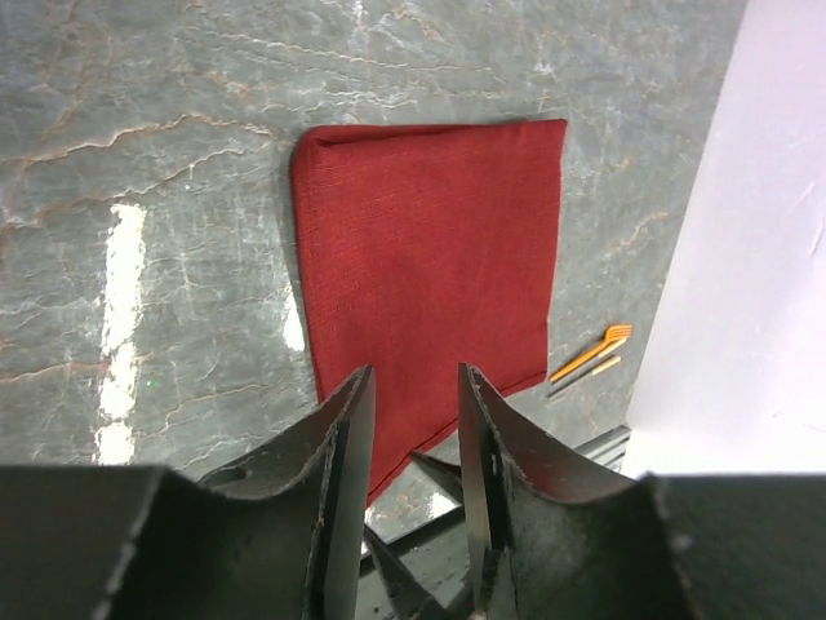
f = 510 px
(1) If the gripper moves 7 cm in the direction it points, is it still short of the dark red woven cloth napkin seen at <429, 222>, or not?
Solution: yes
